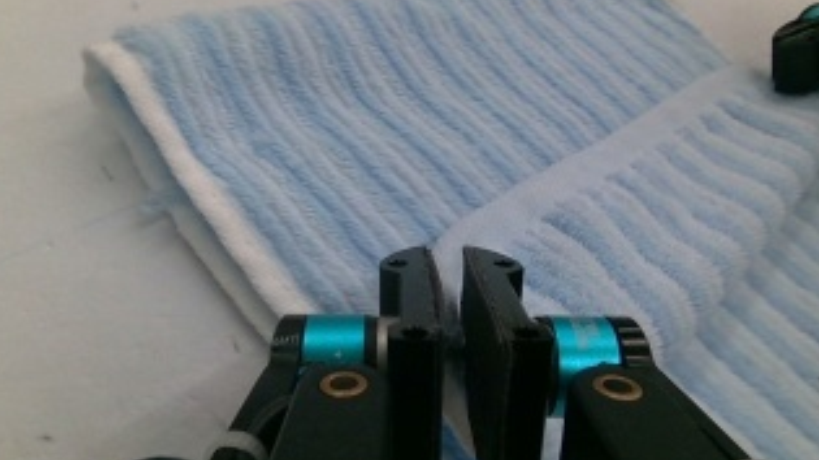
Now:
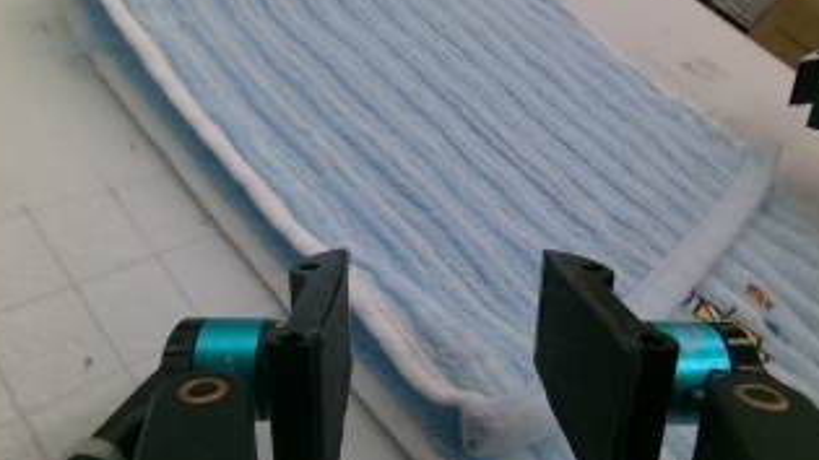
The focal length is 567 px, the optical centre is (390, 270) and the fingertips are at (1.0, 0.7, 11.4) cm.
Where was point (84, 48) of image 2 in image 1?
[162, 204]
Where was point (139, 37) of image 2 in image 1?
[196, 180]
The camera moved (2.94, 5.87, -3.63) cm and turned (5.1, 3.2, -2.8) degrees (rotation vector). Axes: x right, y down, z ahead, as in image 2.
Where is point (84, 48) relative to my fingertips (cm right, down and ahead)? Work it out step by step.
In image 1: (162, 204)
Lens distortion: small
With the camera's turn undone = (162, 204) rotated by (-5.1, -3.2, 2.8) degrees = (129, 242)
Parallax in y = 242 - 48 = 194 px
Pixels from centre = 242 - 270 = -28 px
Depth = (focal length × move down - pixels from centre × move ahead) / parallax = (567 × 5.87 - (-28) × (-3.63)) / 194 = (3328.29 - 101.64) / 194 = 3226.65 / 194 = 16.6 cm
Right of the camera ≈ -9.1 cm
Down from the camera ≈ -6.6 cm
Offset = (right, down, depth) - fingertips = (-9.1, -6.6, 16.6) - (1.0, 0.7, 11.4) = (-10.1, -7.3, 5.2) cm
Is that point where the fingertips would close? no
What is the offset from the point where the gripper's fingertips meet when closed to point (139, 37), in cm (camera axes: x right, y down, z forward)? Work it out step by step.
In image 1: (196, 180)
Lens distortion: small
With the camera's turn undone = (196, 180) rotated by (-5.1, -3.2, 2.8) degrees = (166, 220)
Parallax in y = 220 - 37 = 183 px
Pixels from centre = 220 - 270 = -50 px
Depth = (focal length × move down - pixels from centre × move ahead) / parallax = (567 × 5.87 - (-50) × (-3.63)) / 183 = (3328.29 - 181.5) / 183 = 3146.79 / 183 = 17.2 cm
Right of the camera = (x - centre x) × depth / focal length = (139 - 390) × 17.2 / 567 = -7.6 cm
Down from the camera = (y - centre y) × depth / focal length = (37 - 270) × 17.2 / 567 = -7.1 cm
Offset = (right, down, depth) - fingertips = (-7.6, -7.1, 17.2) - (1.0, 0.7, 11.4) = (-8.6, -7.8, 5.8) cm
Is that point where the fingertips would close? no
